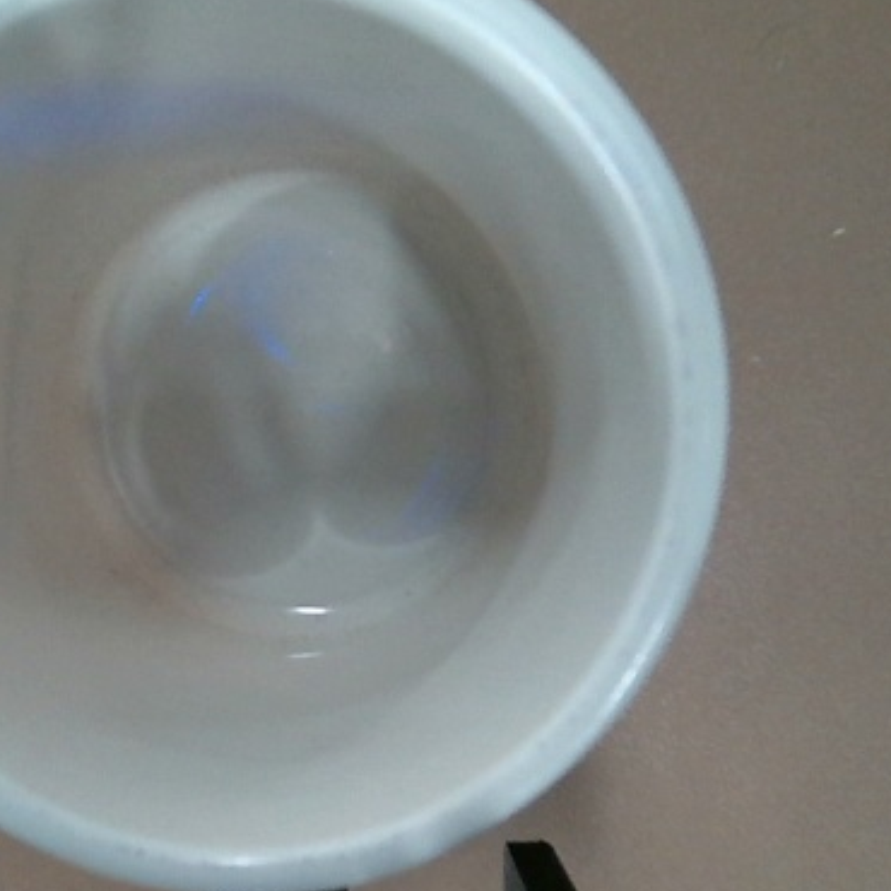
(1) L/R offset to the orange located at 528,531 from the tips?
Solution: The camera can't see the orange from here.
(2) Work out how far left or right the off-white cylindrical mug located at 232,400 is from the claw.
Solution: 0.4 cm left
